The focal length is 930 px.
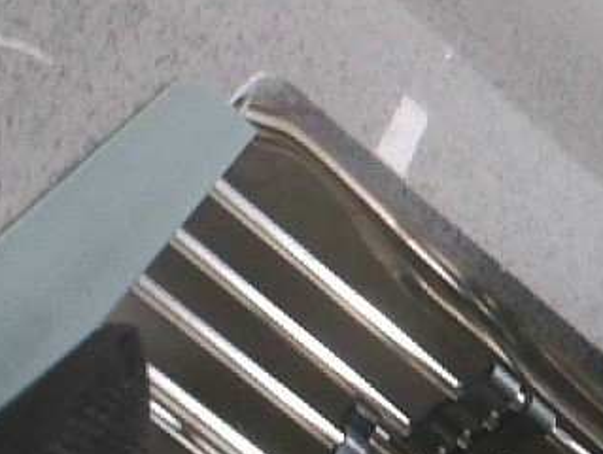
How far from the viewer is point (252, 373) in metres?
0.38

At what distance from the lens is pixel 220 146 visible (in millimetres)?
373

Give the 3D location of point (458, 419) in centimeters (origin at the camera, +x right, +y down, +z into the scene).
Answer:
(6.8, 8.3, 40.6)

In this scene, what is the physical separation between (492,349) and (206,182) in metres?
0.18

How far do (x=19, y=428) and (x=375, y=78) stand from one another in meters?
0.41

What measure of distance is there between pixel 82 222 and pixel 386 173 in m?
0.17

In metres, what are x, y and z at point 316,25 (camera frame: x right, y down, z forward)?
(0.008, -0.105, 0.484)

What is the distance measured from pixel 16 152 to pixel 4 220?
30 mm

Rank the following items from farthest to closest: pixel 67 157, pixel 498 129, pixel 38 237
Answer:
pixel 498 129
pixel 67 157
pixel 38 237

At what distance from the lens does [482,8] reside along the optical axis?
25.15 inches

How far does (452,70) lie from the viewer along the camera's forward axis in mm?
547

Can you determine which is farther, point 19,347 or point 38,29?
point 38,29

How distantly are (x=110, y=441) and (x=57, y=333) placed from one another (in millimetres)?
181

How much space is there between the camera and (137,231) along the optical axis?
318 mm

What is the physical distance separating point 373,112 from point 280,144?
65 millimetres

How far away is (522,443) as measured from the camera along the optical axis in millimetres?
407

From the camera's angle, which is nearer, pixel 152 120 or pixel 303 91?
pixel 152 120

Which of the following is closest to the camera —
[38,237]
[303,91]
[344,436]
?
[38,237]

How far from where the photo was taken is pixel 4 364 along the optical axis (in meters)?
0.26

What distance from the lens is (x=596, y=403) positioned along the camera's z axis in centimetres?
45.6

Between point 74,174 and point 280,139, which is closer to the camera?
point 74,174

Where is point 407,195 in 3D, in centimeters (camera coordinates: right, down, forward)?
(5.0, -1.4, 43.8)

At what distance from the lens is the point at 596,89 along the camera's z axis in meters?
0.68
